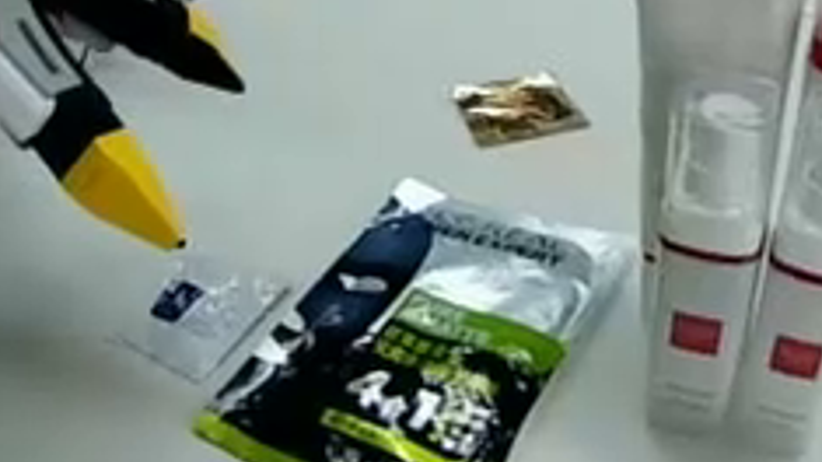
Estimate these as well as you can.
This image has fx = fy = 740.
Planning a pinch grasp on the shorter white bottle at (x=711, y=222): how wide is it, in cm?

I'd say 2.7 cm.

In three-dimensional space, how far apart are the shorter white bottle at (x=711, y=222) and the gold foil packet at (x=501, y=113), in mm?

Around 247 mm, point to point.

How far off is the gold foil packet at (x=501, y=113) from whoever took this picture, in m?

Around 0.413 m.

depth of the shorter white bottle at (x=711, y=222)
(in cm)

18.0 cm.

